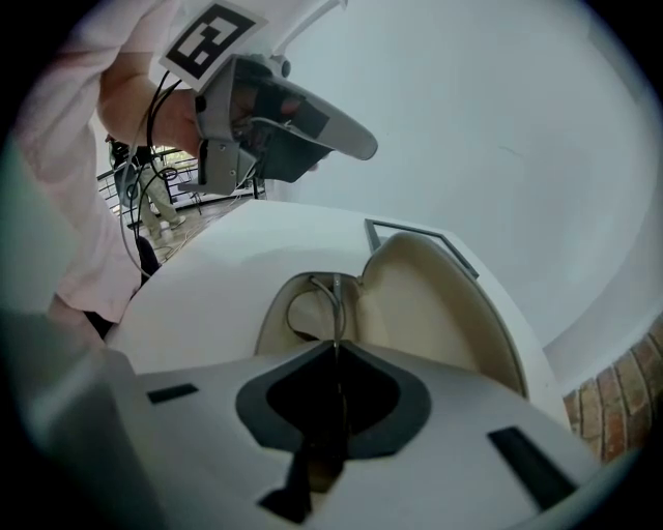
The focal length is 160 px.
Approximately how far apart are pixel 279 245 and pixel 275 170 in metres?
0.114

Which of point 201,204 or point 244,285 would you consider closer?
point 244,285

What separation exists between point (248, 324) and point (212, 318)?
0.125 feet

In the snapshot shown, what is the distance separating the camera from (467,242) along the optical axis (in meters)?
0.440

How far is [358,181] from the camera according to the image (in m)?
0.756

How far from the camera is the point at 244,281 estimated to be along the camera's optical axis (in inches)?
6.60

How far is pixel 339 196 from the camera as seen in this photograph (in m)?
0.909

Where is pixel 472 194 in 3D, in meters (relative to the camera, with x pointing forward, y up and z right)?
(0.382, 0.223, 0.444)

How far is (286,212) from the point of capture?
333mm

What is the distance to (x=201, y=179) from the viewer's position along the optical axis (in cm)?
11.1

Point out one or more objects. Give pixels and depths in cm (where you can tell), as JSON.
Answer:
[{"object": "glasses", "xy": [300, 310]}, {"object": "table", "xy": [207, 301], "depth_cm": 13.6}, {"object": "case", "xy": [426, 301]}]

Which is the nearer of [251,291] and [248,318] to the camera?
[248,318]

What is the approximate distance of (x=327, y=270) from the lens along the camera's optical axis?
20.0 centimetres

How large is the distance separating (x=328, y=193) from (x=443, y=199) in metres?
0.707

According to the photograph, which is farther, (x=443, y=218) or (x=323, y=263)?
(x=443, y=218)

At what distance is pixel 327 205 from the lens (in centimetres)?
102.6

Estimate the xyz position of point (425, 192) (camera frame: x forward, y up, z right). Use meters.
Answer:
(0.514, 0.270, 0.341)

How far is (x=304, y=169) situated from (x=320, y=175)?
0.989 meters
